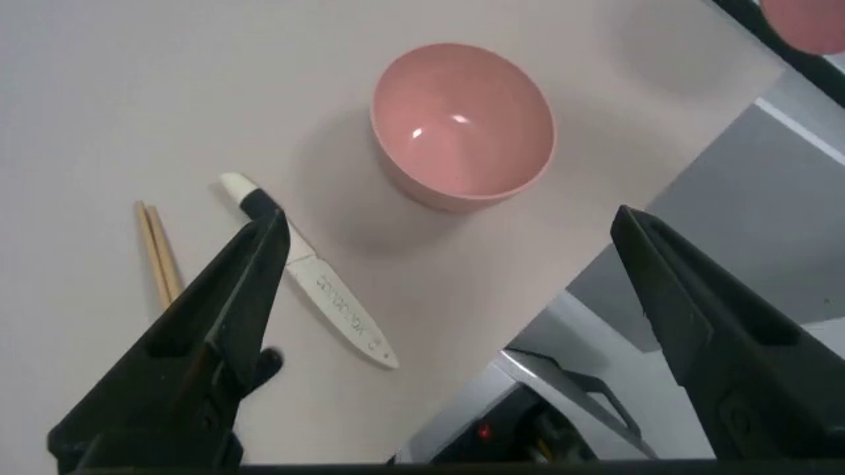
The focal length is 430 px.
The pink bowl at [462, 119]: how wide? About 5.3 in.
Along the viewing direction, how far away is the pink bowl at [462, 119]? About 15.1 in.
